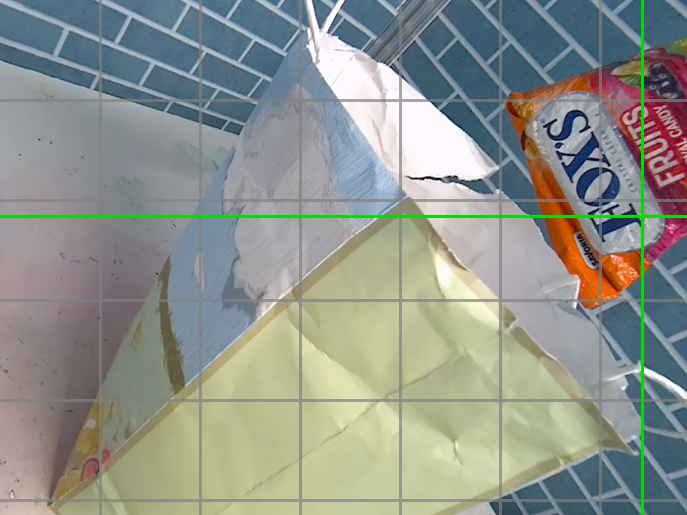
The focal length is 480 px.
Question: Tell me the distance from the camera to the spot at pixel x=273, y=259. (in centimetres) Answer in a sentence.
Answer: Along the camera's viewing axis, the spot at pixel x=273, y=259 is 18.8 centimeters out.

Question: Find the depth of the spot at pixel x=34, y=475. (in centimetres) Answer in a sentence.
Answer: From the lens, the spot at pixel x=34, y=475 is about 25.2 centimeters away.

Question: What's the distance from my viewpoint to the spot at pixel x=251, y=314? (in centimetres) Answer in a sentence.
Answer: The spot at pixel x=251, y=314 lies at roughly 18.8 centimeters from the camera.

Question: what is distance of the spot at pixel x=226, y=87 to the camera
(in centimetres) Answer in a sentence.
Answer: From where the picture was taken, the spot at pixel x=226, y=87 is about 70.9 centimeters away.

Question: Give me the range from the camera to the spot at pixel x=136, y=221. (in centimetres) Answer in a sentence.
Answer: Along the camera's viewing axis, the spot at pixel x=136, y=221 is 46.0 centimeters out.

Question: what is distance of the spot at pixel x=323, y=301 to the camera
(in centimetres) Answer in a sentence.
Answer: The z-distance from the camera to the spot at pixel x=323, y=301 is 17.8 centimeters.

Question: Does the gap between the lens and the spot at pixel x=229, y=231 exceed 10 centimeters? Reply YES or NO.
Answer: YES

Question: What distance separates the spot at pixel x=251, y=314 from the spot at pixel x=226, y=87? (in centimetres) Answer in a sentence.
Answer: The Euclidean distance from the spot at pixel x=251, y=314 to the spot at pixel x=226, y=87 measures 59.8 centimeters.

